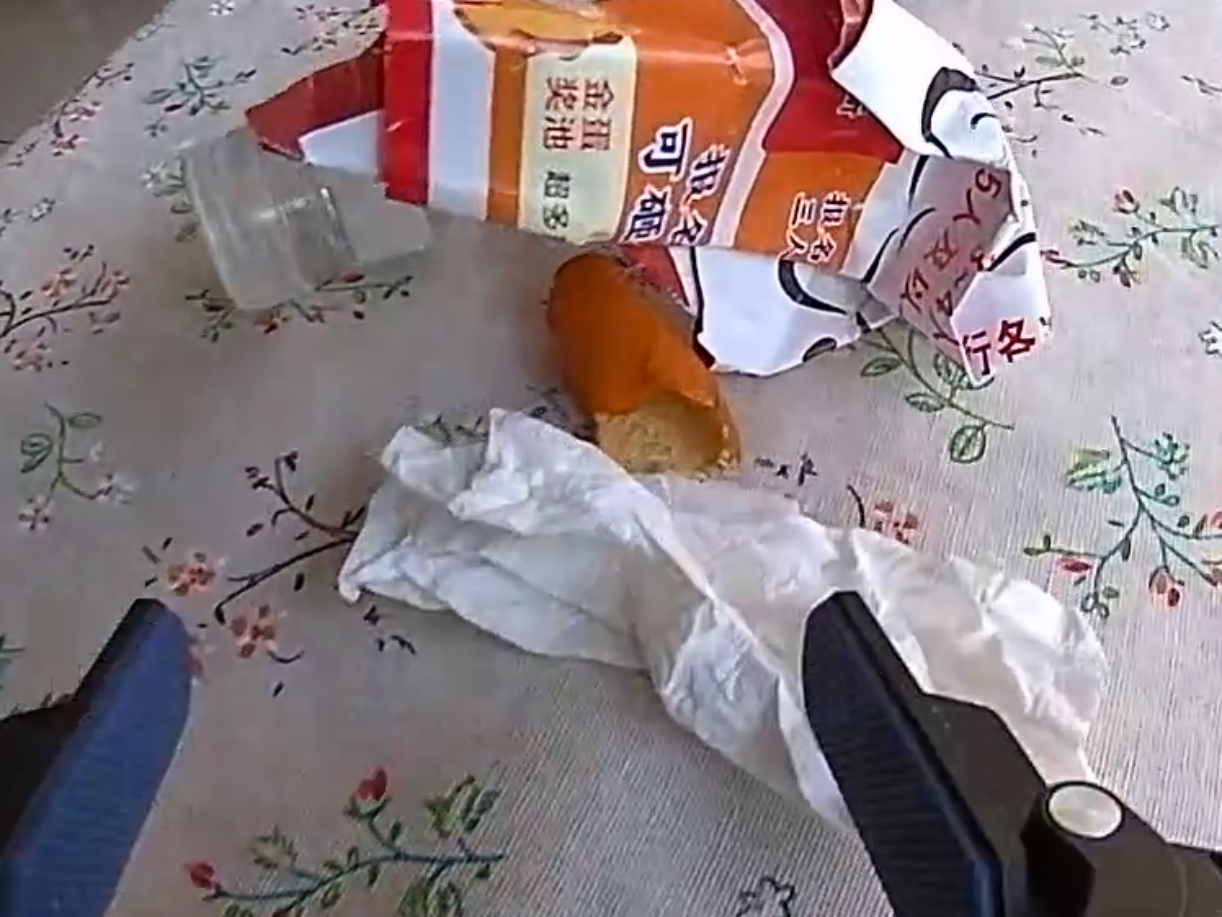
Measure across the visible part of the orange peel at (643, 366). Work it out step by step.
Real span ≈ 2.6 cm
Edge pixels: (574, 408), (692, 338)
Apparent span = √((692 − 574)² + (408 − 338)²) = 137 px
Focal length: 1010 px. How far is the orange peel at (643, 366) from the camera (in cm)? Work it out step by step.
Depth = focal length × real span / apparent span = 1010 × 2.6 / 137 = 19.2 cm
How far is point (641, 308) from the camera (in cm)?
19.4
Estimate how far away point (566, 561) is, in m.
0.164
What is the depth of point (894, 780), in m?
0.084
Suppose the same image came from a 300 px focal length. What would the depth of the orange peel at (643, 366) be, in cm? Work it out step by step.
Depth = focal length × real span / apparent span = 300 × 2.6 / 137 = 5.7 cm
